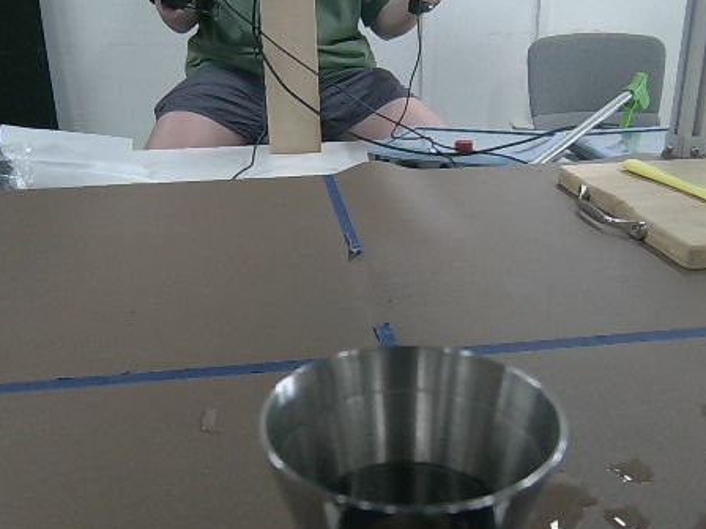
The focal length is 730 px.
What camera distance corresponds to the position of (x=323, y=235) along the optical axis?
56.9cm

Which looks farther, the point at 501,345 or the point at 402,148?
the point at 402,148

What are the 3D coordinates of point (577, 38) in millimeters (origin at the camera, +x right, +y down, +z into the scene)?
(707, -712, 2308)

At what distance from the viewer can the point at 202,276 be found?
49.9 centimetres

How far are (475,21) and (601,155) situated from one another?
1594mm

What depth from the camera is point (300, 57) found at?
4.221 feet

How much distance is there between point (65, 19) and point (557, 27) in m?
1.668

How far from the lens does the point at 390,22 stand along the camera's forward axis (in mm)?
1684

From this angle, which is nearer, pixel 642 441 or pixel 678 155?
pixel 642 441

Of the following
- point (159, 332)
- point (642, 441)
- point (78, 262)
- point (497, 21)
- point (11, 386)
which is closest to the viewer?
point (642, 441)

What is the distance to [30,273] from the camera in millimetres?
511

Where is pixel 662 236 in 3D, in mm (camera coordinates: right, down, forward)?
(216, -19, 509)

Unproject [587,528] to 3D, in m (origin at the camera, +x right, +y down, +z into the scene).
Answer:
(0.083, 0.094, 0.258)

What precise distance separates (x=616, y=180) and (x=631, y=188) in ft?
0.083

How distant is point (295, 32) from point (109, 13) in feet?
4.403

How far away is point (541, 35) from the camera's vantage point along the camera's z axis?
8.636ft

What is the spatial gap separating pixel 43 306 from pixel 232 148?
3.158 ft

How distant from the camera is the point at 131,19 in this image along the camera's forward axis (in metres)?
2.372

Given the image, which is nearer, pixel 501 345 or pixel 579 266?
pixel 501 345

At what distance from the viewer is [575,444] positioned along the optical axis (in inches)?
11.99

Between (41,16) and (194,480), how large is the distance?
7.855 ft

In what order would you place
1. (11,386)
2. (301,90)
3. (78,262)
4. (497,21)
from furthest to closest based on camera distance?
(497,21) > (301,90) > (78,262) > (11,386)

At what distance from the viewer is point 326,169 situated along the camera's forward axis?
122.0 centimetres
